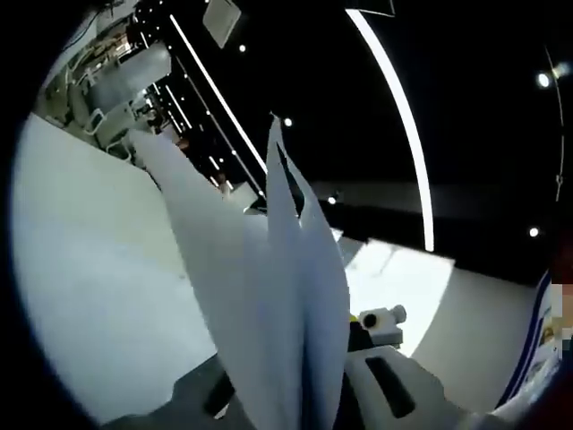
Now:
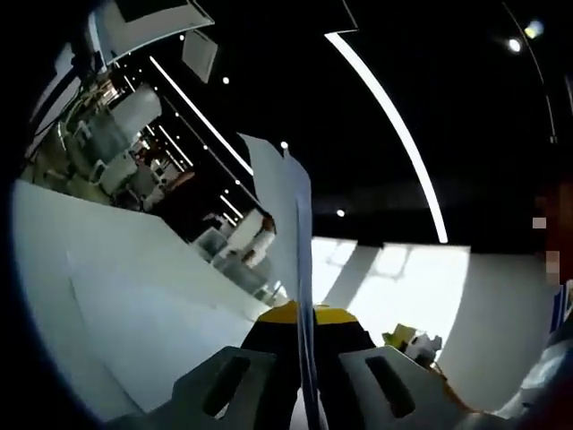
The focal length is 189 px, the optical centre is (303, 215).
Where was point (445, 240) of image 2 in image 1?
[431, 248]
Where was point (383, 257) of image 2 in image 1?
[366, 252]
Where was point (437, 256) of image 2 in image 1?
[420, 262]
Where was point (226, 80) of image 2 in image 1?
[242, 48]
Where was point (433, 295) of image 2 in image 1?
[410, 300]
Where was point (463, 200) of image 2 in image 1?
[457, 213]
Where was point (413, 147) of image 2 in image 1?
[419, 151]
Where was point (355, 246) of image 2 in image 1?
[340, 236]
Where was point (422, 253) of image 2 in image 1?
[405, 256]
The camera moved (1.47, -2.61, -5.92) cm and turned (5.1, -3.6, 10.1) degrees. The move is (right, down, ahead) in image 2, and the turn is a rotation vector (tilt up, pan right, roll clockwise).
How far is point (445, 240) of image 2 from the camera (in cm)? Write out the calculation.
In image 1: (431, 248)
Lens distortion: too large to triangulate
Depth by eye ≈ 209.2 cm
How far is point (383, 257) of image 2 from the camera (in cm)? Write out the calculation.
In image 1: (366, 252)
Lens distortion: too large to triangulate
Depth by eye ≈ 323.7 cm
